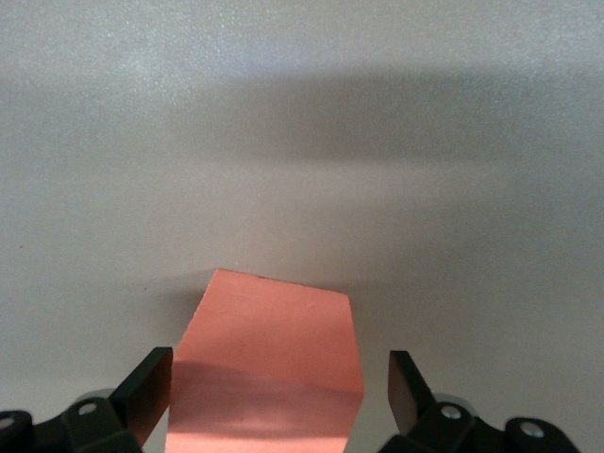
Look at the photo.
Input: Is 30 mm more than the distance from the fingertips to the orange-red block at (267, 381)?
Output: no
